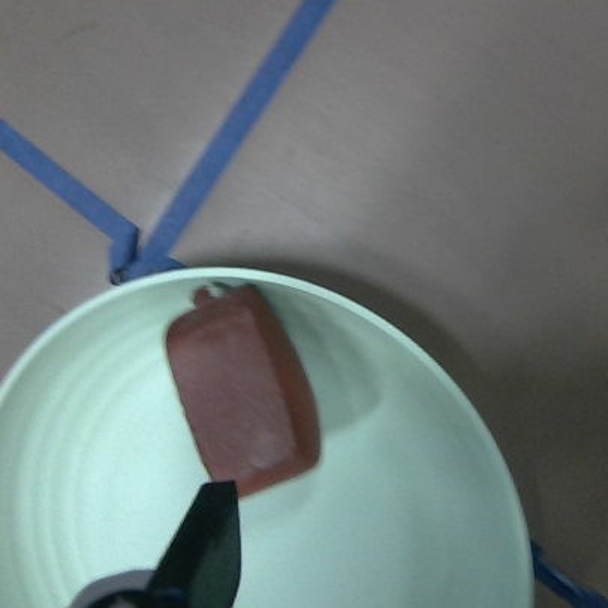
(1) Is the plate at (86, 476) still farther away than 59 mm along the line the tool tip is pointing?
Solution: Yes
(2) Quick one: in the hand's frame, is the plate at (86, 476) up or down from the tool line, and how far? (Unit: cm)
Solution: Down by 3.4 cm
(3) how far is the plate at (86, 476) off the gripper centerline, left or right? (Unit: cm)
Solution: Left by 12.2 cm
